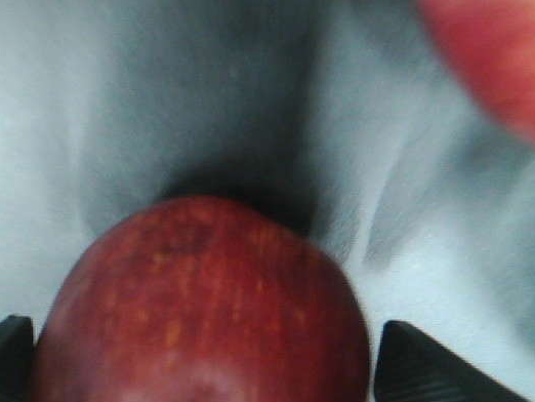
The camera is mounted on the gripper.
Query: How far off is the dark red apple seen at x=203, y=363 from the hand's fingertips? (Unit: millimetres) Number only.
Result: 35
